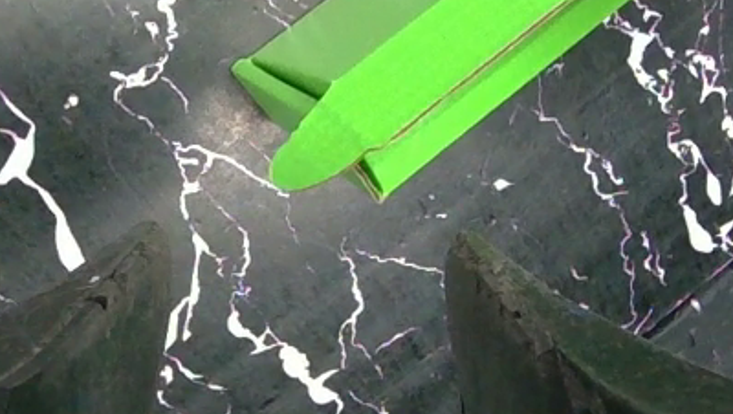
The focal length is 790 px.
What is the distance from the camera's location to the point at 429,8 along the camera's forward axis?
0.175 m

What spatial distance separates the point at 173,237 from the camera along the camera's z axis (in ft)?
0.827

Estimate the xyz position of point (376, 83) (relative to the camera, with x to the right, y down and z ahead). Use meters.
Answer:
(0.002, -0.027, 0.169)

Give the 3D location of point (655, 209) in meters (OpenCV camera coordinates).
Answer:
(0.114, 0.000, 0.323)

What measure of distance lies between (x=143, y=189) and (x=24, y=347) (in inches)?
6.49

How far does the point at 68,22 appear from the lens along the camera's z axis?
222mm

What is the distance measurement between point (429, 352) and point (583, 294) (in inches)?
2.67

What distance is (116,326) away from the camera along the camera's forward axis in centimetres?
10.4

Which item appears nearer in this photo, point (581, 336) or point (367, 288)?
point (581, 336)

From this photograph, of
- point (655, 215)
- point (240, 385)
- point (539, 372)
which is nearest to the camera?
point (539, 372)

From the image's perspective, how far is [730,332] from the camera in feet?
1.174

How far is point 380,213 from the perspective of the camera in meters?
0.277

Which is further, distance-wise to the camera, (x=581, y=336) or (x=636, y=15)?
(x=636, y=15)

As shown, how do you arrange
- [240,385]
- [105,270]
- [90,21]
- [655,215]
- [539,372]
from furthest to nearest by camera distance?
[655,215] > [240,385] > [90,21] > [105,270] > [539,372]

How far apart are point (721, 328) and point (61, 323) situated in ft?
1.068

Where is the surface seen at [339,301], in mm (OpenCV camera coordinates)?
(-10, 32, 281)

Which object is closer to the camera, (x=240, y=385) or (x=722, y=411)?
(x=722, y=411)

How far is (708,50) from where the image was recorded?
31.1cm

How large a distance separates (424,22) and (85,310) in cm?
10.5

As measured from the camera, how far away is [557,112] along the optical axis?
0.293 meters

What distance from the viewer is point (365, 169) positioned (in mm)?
185

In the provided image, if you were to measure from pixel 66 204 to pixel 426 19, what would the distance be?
5.06 inches

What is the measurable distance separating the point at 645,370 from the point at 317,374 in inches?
8.43
